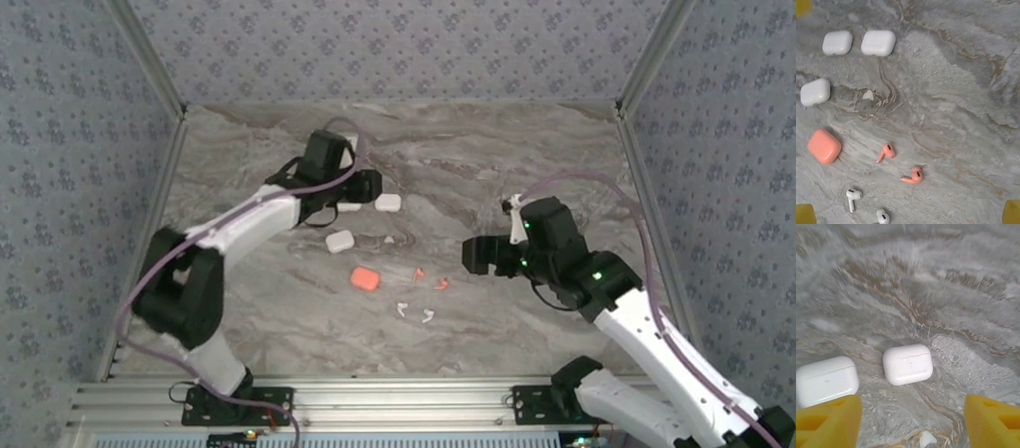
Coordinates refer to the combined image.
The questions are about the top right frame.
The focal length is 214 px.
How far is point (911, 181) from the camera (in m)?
0.285
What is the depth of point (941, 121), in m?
0.297
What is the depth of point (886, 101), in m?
0.338
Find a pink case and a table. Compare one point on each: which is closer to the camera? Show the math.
Pink case: at (824, 146), depth ≈ 33.5 cm
Table: at (993, 109), depth ≈ 27.6 cm
Compare the depths: 27.6 < 33.5
Answer: table
